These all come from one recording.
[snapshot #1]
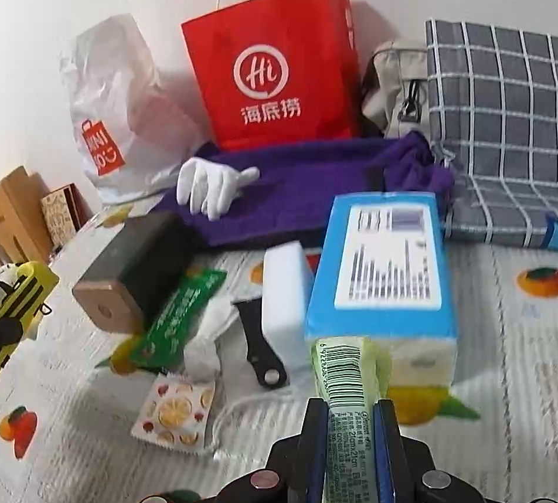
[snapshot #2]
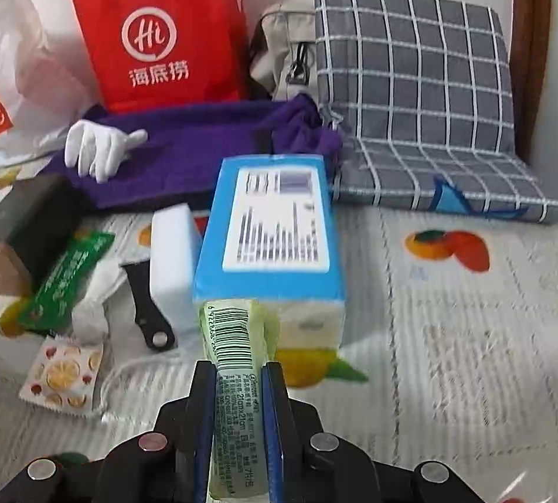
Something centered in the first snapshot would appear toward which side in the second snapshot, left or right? left
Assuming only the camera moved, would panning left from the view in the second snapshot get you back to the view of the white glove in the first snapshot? yes
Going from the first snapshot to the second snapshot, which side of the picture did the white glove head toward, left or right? left
